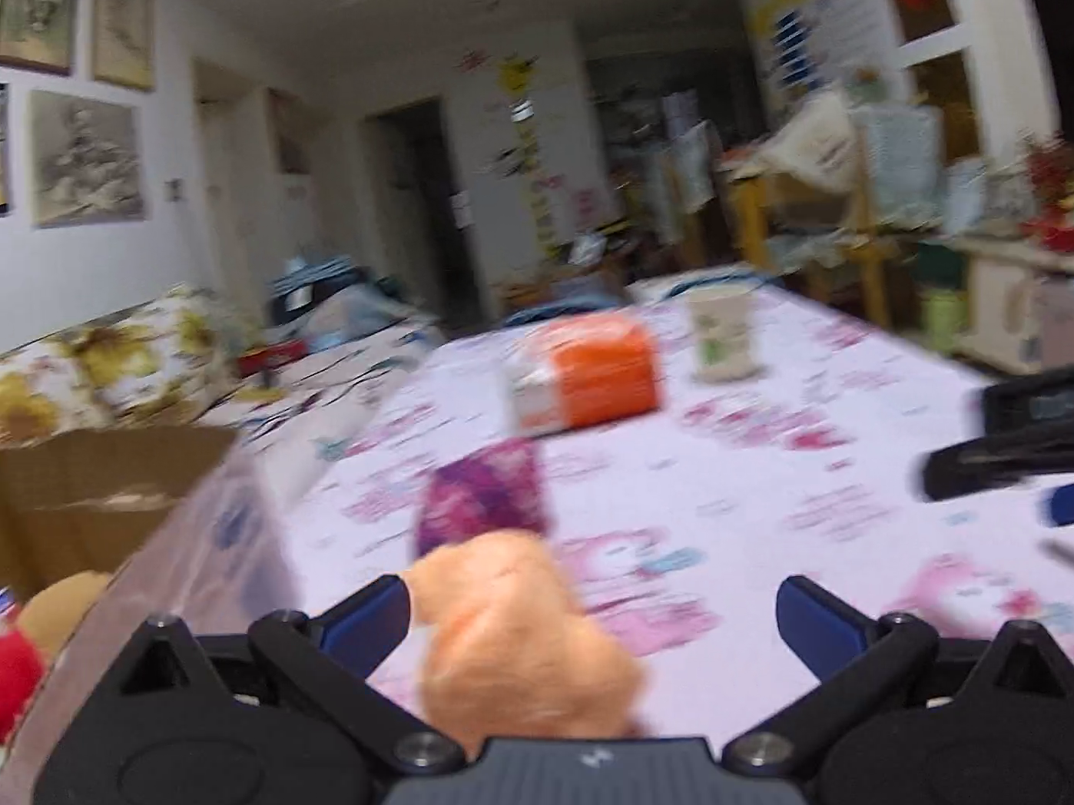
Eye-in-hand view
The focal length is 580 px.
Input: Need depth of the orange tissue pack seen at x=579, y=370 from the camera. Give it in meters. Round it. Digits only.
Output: 0.41
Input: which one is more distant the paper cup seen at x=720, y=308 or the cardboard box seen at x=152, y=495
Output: paper cup
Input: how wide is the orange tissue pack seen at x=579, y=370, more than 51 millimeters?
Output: Yes
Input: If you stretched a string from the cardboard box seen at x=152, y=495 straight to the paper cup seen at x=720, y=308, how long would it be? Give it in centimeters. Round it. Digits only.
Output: 41
